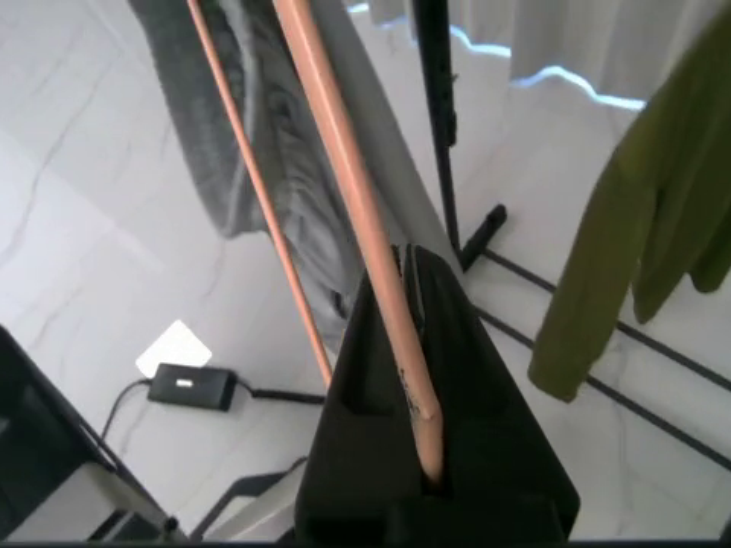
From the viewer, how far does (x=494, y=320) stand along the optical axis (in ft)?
3.71

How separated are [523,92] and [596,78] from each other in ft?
0.64

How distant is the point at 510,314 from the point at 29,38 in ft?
7.57

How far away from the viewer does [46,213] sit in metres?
1.59

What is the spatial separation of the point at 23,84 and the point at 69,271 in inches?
39.88

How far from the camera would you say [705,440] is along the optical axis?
0.96 m

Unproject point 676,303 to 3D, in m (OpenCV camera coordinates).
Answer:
(0.688, 0.066, 1.077)

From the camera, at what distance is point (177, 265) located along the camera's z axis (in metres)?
1.41

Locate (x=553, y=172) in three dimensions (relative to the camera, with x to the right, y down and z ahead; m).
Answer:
(0.495, -0.266, 1.290)

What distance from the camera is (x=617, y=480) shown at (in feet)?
3.15

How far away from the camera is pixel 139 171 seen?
5.251ft

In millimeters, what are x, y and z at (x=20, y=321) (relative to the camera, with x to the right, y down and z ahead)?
(-1011, 141, 1421)

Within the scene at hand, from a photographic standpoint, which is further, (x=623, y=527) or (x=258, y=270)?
(x=258, y=270)

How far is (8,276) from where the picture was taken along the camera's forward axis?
1.50 meters

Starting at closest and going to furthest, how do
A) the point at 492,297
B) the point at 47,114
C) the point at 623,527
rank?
the point at 623,527 → the point at 492,297 → the point at 47,114

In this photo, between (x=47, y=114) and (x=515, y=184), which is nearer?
(x=515, y=184)

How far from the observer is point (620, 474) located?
3.162 ft

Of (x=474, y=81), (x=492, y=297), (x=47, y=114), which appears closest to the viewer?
(x=492, y=297)

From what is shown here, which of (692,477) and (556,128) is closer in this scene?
(692,477)

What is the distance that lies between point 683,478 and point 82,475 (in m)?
1.03

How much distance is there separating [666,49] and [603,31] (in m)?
0.15

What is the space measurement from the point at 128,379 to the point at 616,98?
1510 millimetres

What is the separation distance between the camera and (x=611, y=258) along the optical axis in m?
0.47
